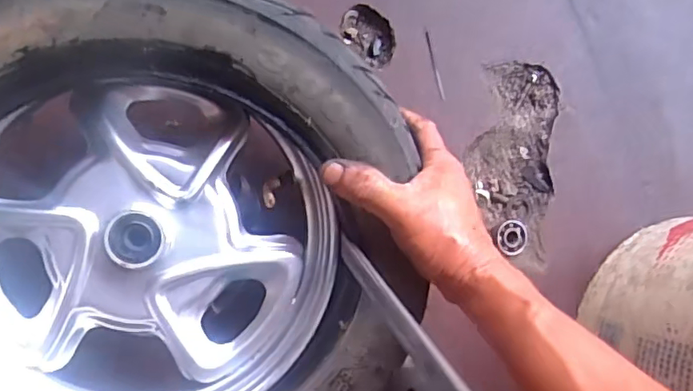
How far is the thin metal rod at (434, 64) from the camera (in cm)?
49.9
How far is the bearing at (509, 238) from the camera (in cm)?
50.9
